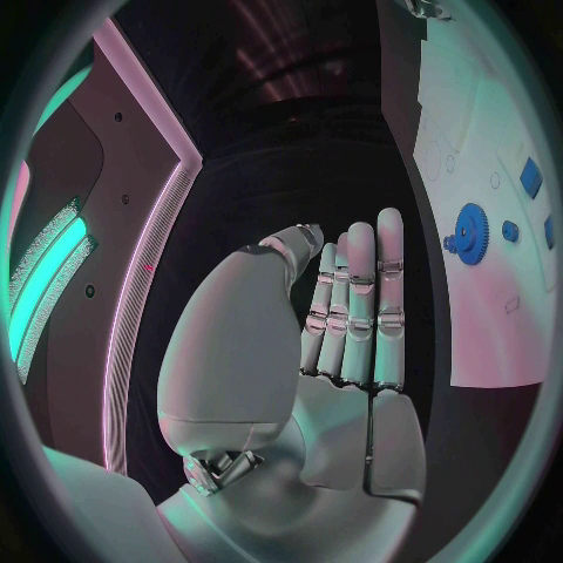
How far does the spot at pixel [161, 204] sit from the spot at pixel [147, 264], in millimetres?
481
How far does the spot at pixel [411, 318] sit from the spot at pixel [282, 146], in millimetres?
1226
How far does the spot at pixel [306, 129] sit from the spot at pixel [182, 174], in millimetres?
1288
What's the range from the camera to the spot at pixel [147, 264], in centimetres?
114
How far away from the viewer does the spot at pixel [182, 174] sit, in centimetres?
135
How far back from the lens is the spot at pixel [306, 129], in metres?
1.04
